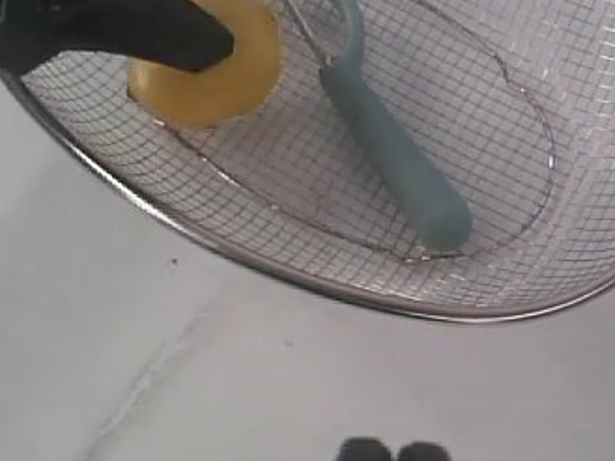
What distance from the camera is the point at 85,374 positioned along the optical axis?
0.39 meters

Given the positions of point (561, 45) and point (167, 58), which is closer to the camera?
point (167, 58)

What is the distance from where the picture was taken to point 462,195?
407 millimetres

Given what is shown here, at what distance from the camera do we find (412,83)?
0.43 meters

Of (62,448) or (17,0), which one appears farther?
(62,448)

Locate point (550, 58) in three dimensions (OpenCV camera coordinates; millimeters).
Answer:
(113, -80, 423)

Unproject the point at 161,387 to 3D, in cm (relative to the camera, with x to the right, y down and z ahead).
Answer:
(-5.9, 6.4, 38.3)

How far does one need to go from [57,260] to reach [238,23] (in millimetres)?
128

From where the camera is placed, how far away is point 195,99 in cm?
37.7

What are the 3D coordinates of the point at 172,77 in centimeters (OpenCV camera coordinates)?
(-5.2, -6.0, 37.0)

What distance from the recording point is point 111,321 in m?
0.39

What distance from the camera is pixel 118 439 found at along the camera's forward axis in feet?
1.23

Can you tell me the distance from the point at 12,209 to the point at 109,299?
6.0 cm

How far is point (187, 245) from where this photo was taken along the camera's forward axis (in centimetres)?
40.6

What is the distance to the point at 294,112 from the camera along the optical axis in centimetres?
42.6

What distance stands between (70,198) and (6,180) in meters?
0.03

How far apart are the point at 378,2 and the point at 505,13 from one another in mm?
61

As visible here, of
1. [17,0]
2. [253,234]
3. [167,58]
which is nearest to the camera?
[17,0]

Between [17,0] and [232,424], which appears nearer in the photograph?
[17,0]

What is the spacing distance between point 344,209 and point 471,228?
58mm

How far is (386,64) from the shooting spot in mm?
435

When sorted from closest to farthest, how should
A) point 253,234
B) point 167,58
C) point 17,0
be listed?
point 17,0 → point 167,58 → point 253,234
